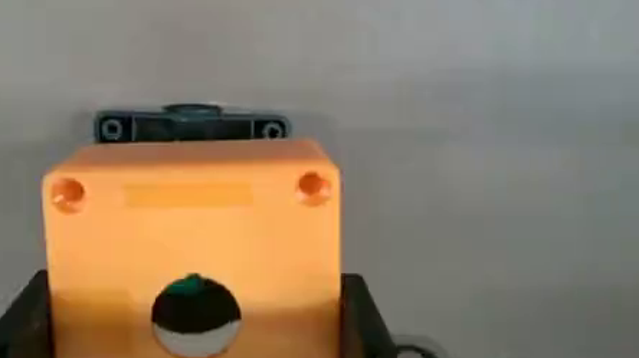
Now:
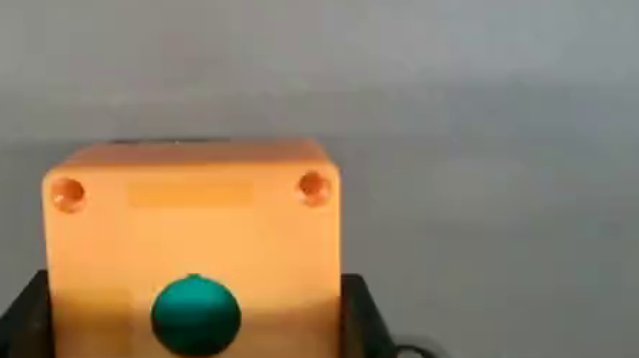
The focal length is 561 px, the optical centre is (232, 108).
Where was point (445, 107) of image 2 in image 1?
[429, 66]
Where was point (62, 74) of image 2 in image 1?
[67, 42]
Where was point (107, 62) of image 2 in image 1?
[108, 31]
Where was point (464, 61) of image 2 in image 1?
[446, 22]
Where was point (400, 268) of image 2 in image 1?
[390, 220]
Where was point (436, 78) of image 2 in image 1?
[420, 39]
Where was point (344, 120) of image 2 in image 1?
[333, 80]
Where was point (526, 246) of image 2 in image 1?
[509, 197]
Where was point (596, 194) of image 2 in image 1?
[576, 147]
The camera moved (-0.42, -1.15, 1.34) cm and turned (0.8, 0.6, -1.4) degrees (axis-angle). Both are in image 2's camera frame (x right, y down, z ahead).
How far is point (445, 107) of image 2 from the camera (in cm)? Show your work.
Match in image 1: (429, 66)
Lens distortion: small
Corrected for the turn = (429, 66) rotated by (-0.8, -0.6, 1.4) degrees = (423, 79)
Shift in y = 79 - 107 = -28 px
Pixels from centre = 79 - 108 = -29 px
Depth = (focal length · move down - pixels from centre · move ahead) / shift = (561 · (-1.15) - (-29) · 1.34) / (-28) = (-645.15 - (-38.86)) / (-28) = -606.29 / (-28) = 21.7 cm
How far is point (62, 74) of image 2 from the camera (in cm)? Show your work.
Match in image 1: (67, 42)
Lens distortion: small
Corrected for the turn = (67, 42) rotated by (-0.8, -0.6, 1.4) degrees = (62, 46)
Shift in y = 46 - 74 = -28 px
Pixels from centre = 46 - 108 = -62 px
Depth = (focal length · move down - pixels from centre · move ahead) / shift = (561 · (-1.15) - (-62) · 1.34) / (-28) = (-645.15 - (-83.08)) / (-28) = -562.07 / (-28) = 20.1 cm
